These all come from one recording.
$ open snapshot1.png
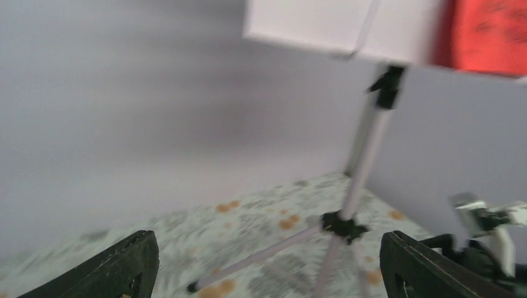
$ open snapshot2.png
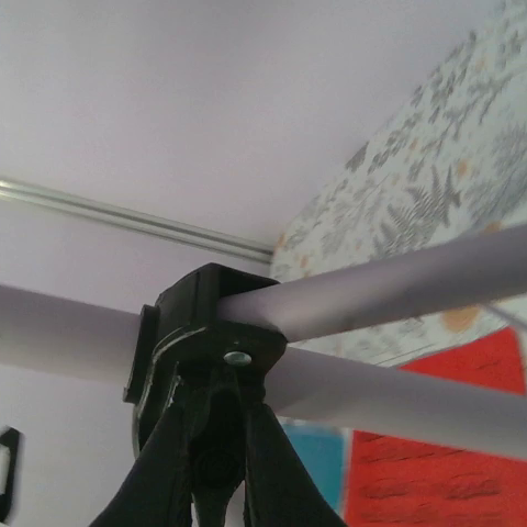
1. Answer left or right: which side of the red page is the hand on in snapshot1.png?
Left
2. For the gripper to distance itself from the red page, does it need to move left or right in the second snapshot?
Left
